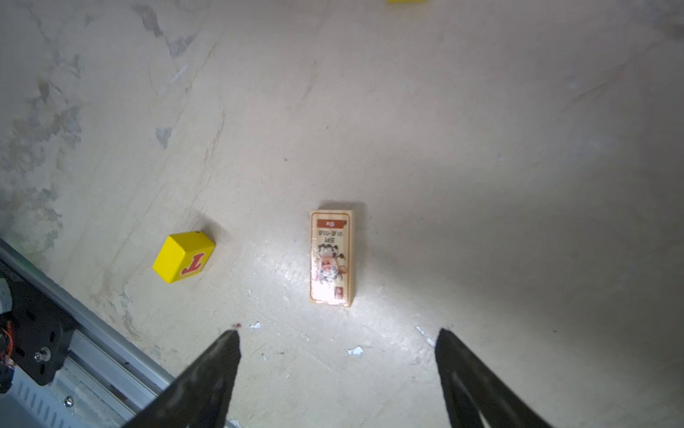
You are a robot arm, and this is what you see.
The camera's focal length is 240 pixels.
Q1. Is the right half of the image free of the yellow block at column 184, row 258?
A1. Yes.

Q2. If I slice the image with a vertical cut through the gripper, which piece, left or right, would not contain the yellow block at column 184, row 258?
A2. Right.

